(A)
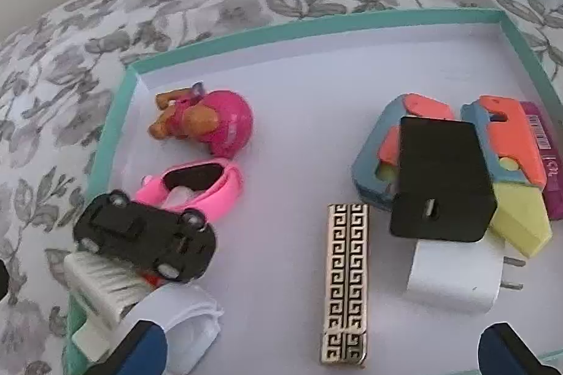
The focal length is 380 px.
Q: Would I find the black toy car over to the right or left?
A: Left.
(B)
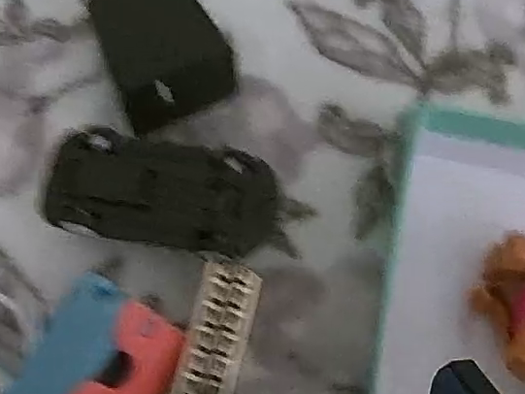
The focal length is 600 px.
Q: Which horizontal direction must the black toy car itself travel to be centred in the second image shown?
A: Right.
